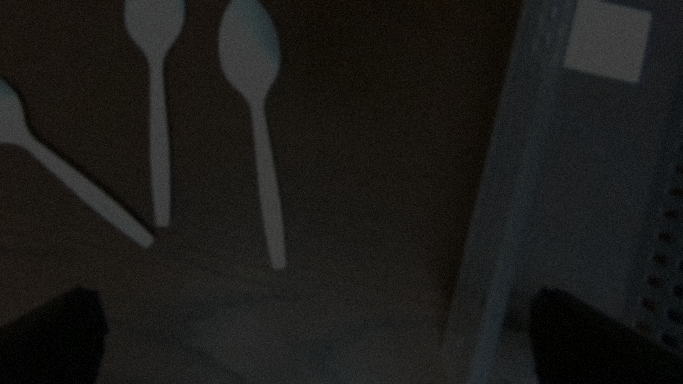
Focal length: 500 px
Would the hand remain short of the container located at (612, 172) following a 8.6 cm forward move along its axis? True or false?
true
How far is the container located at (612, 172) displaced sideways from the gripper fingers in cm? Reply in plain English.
The left/right gap between the gripper fingers and the container located at (612, 172) measures 18.4 cm to the right.
